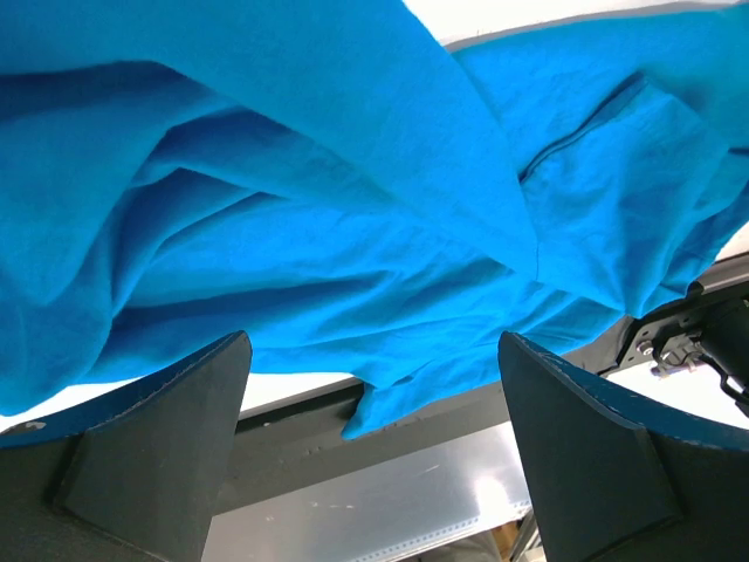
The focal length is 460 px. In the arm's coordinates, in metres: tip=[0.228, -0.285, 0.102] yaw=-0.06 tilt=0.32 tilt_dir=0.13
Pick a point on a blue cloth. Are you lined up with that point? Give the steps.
Blue cloth: pixel (346, 192)
Where the gripper would land: (321, 210)
Error right in the image ≈ 0.012 m
Error up in the image ≈ 0.007 m
Image right, in the arm's axes = (cos(yaw), sin(yaw)) = (cos(-0.06), sin(-0.06)) = (0.998, -0.060)
Image up, in the arm's axes = (-sin(yaw), cos(yaw)) = (0.060, 0.998)
Move = error right × image right + error up × image up = 0.012 × (0.998, -0.060) + 0.007 × (0.060, 0.998) = (0.012, 0.006) m
New position = tip + move = (0.228, -0.285) + (0.012, 0.006) = (0.240, -0.279) m
Distance to move = √(0.012² + 0.006²) = 0.013 m
Lined up (within 0.02 m)? 0.013 < 0.02, so yes
